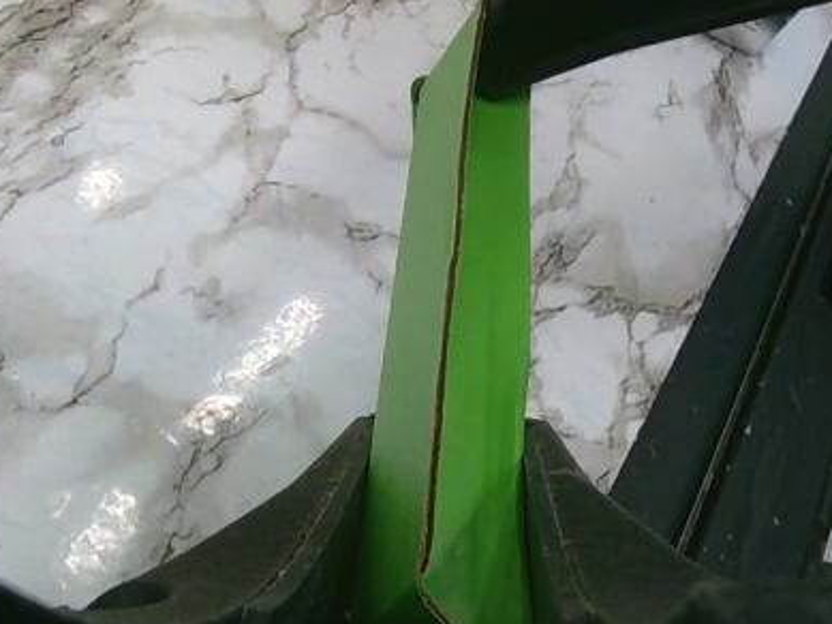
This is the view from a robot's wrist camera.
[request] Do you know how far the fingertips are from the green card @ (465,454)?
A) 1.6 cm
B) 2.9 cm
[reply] B
